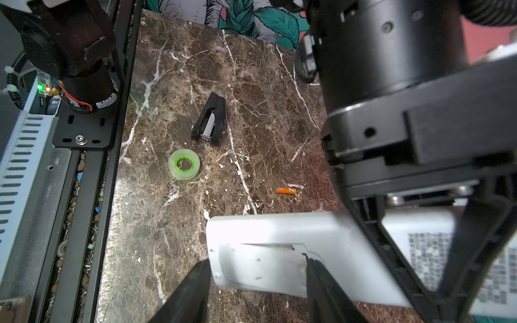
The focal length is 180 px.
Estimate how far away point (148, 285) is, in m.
0.25
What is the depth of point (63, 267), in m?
0.23
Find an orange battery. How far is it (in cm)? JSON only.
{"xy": [280, 190], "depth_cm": 36.0}
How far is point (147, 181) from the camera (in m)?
0.29
